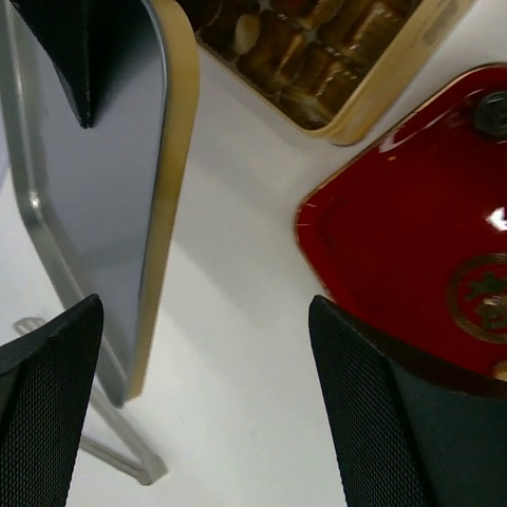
**Question:** Which way should a virtual pan shift the view, right or left, so that the gold tin @ (x=331, y=62) drifts toward the centre? Return JSON.
**Answer:** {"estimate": "right"}

**Question:** Which way should the wrist camera pan, left or right, to bring the gold tin @ (x=331, y=62) to the middle of the image? Return JSON.
**Answer:** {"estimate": "right"}

